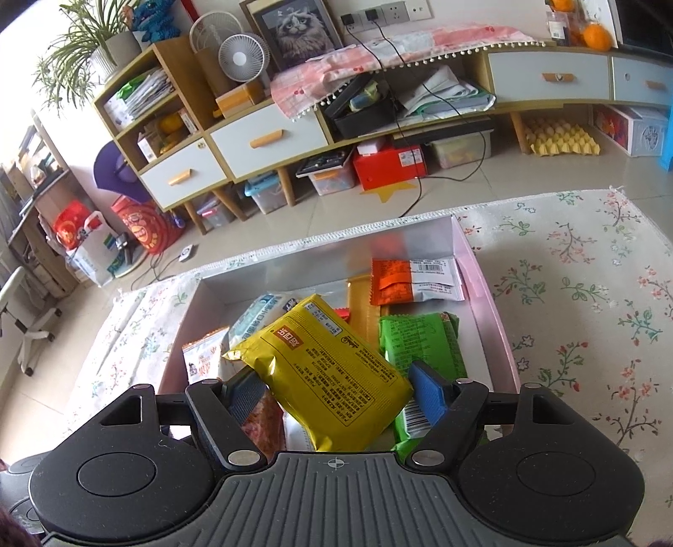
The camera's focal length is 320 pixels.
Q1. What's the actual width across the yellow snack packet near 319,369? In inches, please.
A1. 1.7

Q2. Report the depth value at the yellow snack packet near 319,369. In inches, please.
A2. 4.7

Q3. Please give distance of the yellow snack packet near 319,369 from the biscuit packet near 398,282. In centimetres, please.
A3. 14.0

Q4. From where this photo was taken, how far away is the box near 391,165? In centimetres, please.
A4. 94.0

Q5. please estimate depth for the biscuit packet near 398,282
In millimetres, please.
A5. 242

